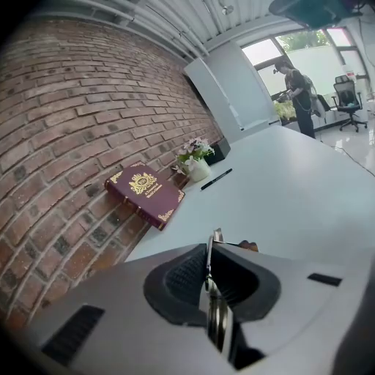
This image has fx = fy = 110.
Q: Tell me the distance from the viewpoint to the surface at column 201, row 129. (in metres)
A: 1.026 m
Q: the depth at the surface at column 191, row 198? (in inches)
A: 16.0 in
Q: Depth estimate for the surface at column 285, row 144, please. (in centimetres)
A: 31.4 cm
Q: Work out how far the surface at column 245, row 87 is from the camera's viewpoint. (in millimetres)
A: 1552 mm
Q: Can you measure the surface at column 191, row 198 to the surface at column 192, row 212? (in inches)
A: 4.0 in
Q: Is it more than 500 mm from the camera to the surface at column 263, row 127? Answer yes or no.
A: yes
